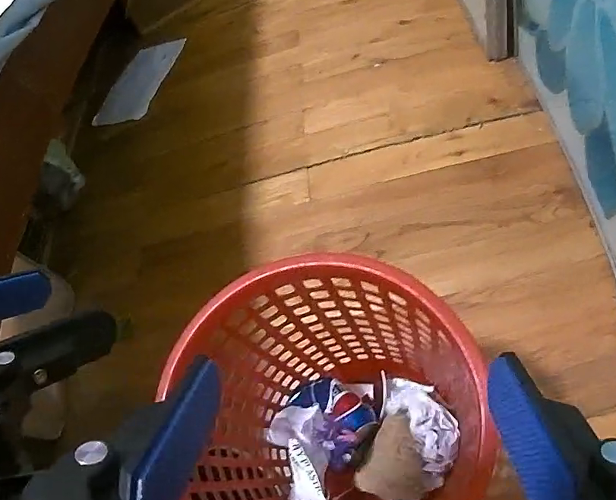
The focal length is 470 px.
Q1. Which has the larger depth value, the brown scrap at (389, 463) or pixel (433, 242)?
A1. Pixel (433, 242).

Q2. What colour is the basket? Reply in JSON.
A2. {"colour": "red"}

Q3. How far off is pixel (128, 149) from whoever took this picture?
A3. 932 millimetres.

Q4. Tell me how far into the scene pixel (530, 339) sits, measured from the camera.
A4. 517 millimetres.

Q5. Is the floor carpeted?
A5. No, the floor has a wood-look plank surface.

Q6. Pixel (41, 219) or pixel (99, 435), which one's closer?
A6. Pixel (99, 435).

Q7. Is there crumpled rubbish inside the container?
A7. Yes, there is.

